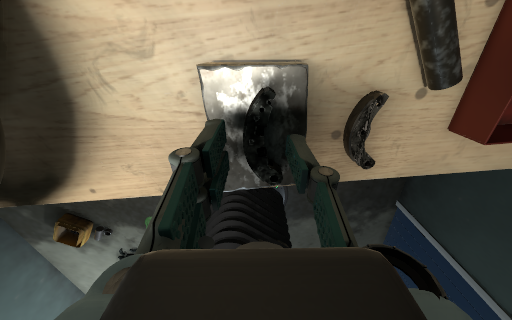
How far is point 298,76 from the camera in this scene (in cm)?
14.3

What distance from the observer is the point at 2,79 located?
179mm

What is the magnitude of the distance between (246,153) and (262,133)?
0.074 feet

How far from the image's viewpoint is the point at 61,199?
0.836ft

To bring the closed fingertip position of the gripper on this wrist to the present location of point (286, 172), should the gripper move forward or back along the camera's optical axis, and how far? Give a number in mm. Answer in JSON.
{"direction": "forward", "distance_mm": 55}

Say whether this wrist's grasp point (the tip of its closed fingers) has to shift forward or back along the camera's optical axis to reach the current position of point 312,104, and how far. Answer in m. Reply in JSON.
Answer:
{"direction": "forward", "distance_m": 0.061}

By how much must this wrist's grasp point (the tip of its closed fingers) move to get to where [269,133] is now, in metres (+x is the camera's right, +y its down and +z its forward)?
(0.011, -0.021, 0.034)

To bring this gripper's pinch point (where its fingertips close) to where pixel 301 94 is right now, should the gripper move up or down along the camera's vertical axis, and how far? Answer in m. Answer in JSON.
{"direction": "up", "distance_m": 0.050}

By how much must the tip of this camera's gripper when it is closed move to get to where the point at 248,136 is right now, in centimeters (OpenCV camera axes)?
(-0.7, -1.7, 1.6)

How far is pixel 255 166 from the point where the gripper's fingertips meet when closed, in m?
0.031

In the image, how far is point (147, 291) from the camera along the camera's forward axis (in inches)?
0.73

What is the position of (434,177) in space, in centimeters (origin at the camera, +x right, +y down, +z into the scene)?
(108.9, 10.7, 113.8)

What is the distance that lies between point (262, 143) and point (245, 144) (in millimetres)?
14

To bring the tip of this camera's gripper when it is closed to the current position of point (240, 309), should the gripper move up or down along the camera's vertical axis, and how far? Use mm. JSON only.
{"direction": "down", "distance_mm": 16}

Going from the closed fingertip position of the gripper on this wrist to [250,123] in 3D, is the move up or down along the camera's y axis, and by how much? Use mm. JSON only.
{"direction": "up", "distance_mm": 26}

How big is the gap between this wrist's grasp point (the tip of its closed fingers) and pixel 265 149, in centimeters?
3.8

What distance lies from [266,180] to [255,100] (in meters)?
0.072

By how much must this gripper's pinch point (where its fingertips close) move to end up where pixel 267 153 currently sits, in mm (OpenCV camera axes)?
(10, -4, 44)

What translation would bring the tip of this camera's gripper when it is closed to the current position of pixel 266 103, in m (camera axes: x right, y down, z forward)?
(0.007, -0.039, 0.003)

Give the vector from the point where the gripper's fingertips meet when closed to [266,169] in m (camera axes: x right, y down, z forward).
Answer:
(0.009, 0.011, 0.032)
